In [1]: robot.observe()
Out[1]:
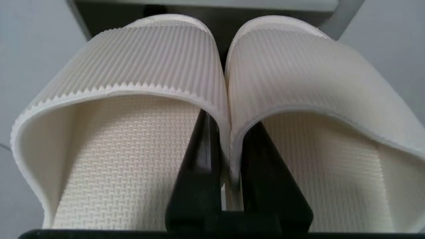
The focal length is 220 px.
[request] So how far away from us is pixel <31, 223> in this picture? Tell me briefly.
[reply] Along the camera's viewing axis, pixel <31, 223> is 66.3 cm out.
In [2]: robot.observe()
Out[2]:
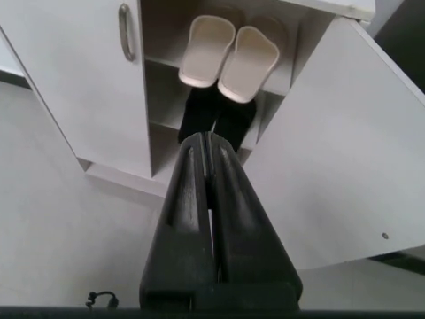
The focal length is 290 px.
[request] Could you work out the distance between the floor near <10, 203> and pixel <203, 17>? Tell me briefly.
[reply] From the floor near <10, 203> to pixel <203, 17> it is 93.1 cm.
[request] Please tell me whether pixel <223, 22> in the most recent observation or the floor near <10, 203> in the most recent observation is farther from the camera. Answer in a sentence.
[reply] From the camera's viewpoint, the farther of pixel <223, 22> in the most recent observation and the floor near <10, 203> in the most recent observation is the floor near <10, 203> in the most recent observation.
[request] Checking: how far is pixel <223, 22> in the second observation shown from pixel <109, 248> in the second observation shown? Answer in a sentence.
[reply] As the crow flies, pixel <223, 22> in the second observation shown to pixel <109, 248> in the second observation shown is 80.3 cm.
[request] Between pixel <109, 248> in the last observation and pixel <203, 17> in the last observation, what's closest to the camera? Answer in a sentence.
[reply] Of pixel <109, 248> in the last observation and pixel <203, 17> in the last observation, the camera is closer to pixel <203, 17> in the last observation.
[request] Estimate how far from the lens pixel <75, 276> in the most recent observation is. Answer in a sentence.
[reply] Pixel <75, 276> in the most recent observation has a depth from the camera of 93.3 cm.
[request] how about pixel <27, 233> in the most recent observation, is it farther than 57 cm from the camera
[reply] Yes
